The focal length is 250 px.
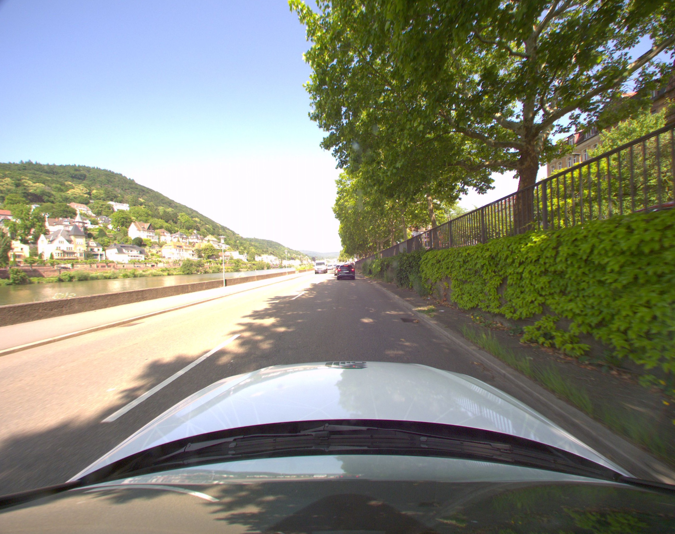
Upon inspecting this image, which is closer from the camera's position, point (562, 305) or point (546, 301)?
point (562, 305)

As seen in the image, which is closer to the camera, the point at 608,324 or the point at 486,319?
the point at 608,324

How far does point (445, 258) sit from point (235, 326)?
6.39m

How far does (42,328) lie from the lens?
704 centimetres

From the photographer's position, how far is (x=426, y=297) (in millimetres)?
9646

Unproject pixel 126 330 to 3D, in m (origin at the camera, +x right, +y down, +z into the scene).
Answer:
(-5.79, 1.73, 6.79)

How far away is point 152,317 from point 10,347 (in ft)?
11.2

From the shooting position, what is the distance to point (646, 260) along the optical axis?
2.68 metres

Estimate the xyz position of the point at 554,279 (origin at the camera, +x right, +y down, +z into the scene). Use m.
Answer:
(3.28, 0.22, 3.91)

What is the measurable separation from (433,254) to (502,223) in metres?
3.61

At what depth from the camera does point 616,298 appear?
9.69 ft

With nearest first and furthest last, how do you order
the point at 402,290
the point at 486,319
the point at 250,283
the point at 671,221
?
the point at 671,221
the point at 486,319
the point at 402,290
the point at 250,283

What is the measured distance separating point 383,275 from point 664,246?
19198 millimetres

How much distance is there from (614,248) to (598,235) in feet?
0.83

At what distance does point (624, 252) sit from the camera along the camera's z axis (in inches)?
114

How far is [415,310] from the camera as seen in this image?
25.4 ft

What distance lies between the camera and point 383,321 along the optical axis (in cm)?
676

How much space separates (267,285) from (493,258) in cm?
1901

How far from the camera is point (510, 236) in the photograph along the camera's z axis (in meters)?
4.97

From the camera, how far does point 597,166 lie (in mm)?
3458

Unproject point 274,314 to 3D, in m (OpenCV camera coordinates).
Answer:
(-2.08, 1.50, 7.79)

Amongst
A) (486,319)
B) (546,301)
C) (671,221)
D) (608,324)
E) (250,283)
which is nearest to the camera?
(671,221)

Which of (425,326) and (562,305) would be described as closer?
(562,305)
